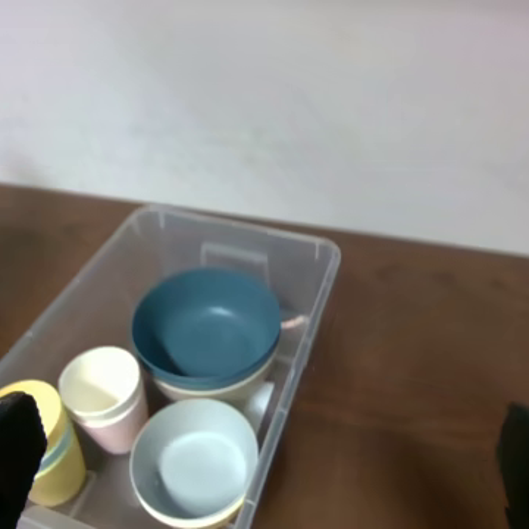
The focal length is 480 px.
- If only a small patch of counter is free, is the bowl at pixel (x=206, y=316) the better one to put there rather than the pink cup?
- no
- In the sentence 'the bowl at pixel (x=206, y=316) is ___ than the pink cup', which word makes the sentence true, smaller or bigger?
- bigger
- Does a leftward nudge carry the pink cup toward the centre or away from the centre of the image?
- away from the centre
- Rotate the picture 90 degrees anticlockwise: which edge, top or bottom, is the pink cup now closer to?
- bottom
